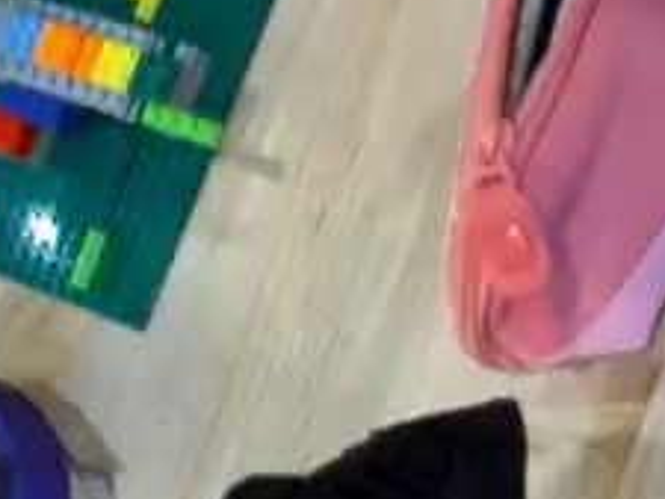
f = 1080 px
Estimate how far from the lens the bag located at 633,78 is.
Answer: 30.5 cm
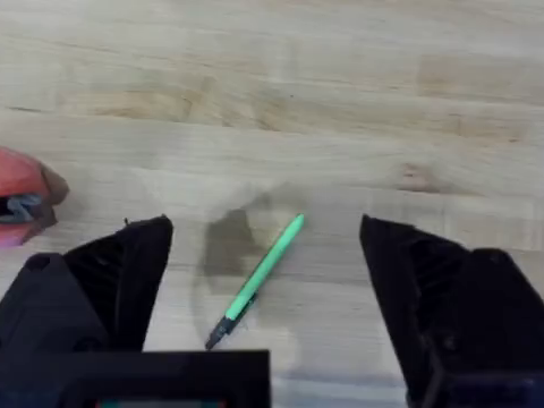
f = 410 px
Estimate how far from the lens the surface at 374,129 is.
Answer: 39.2 cm
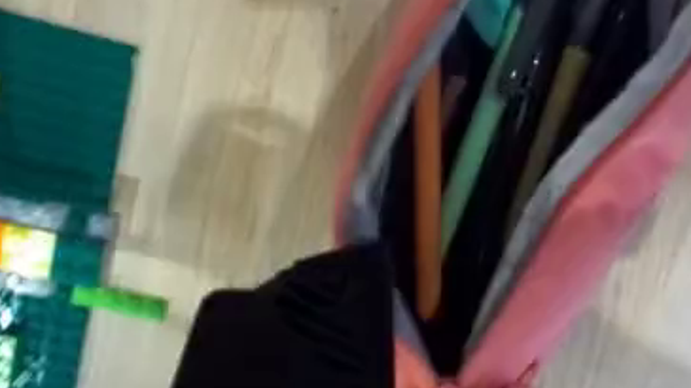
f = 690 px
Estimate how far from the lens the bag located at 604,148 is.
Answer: 21.5 cm
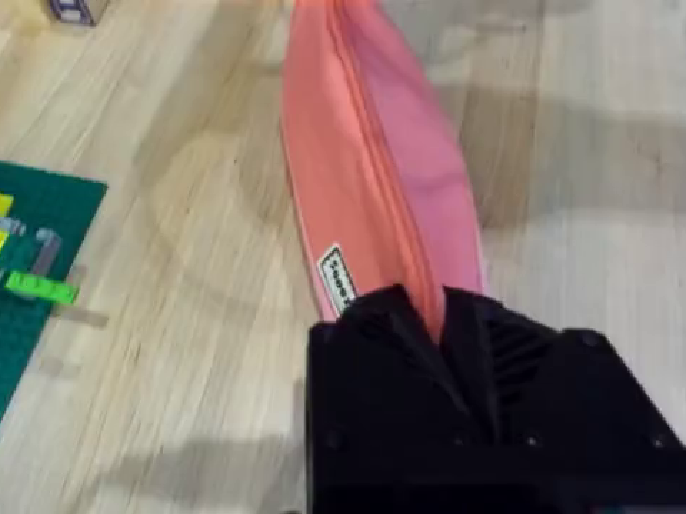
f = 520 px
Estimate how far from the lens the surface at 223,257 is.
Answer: 29.3 cm
